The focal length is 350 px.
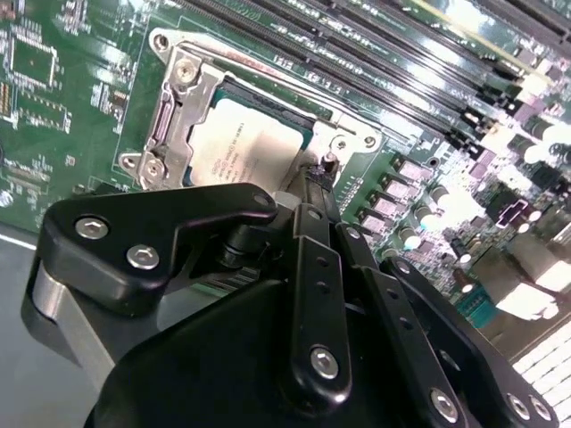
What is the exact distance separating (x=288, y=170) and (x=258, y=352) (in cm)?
10.0

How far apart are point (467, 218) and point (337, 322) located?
13.2cm

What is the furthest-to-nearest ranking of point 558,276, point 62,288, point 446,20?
point 558,276 → point 446,20 → point 62,288

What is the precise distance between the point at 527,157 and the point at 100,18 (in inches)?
7.21

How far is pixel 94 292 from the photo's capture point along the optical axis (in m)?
0.07

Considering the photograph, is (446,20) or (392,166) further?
(392,166)

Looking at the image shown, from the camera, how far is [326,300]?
79mm

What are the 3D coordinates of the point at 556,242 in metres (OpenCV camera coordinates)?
(0.129, 0.014, 0.165)

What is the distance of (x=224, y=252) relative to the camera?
0.11 meters

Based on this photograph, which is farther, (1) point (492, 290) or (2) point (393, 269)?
(1) point (492, 290)

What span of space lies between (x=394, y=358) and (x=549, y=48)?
13.7 centimetres

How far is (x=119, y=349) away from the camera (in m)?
0.07

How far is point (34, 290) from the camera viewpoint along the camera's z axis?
0.251 feet

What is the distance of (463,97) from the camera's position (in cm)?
14.3

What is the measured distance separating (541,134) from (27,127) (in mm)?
222

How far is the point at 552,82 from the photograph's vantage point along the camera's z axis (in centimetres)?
14.2

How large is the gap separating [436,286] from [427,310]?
10.9 centimetres

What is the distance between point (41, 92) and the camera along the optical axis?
5.76 inches

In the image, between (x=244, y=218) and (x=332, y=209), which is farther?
(x=332, y=209)

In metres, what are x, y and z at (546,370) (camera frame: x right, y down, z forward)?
(0.122, 0.074, 0.163)

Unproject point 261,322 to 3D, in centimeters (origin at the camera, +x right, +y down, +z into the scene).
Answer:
(-0.5, 2.3, 7.5)

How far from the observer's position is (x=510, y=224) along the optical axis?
16.9 cm

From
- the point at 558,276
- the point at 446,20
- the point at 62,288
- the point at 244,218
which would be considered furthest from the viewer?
the point at 558,276
